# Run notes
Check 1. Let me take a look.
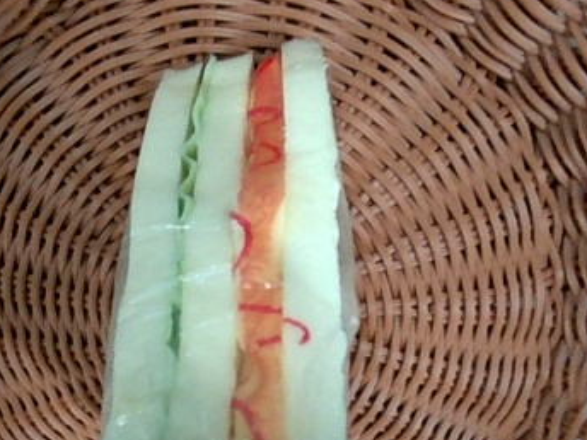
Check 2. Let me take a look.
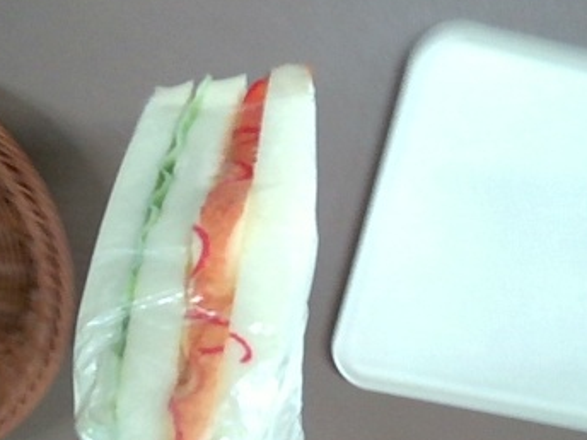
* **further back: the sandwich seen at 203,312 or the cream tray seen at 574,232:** The cream tray.
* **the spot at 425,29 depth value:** 0.469 m.
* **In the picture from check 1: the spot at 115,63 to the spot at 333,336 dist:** 0.116 m.
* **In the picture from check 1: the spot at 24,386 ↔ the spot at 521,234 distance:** 0.174 m.
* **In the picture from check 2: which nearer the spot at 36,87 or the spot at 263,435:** The spot at 263,435.
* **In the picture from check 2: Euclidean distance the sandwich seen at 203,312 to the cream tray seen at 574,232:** 0.435 m.
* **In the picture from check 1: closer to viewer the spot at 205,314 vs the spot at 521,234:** The spot at 205,314.
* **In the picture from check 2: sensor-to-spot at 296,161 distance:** 0.164 m.
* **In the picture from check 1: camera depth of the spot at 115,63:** 0.204 m.
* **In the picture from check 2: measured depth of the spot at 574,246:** 0.513 m.
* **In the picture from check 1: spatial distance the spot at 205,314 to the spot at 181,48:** 0.096 m.
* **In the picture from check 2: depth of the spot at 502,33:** 0.474 m.
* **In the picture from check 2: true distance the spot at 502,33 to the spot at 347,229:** 0.167 m.
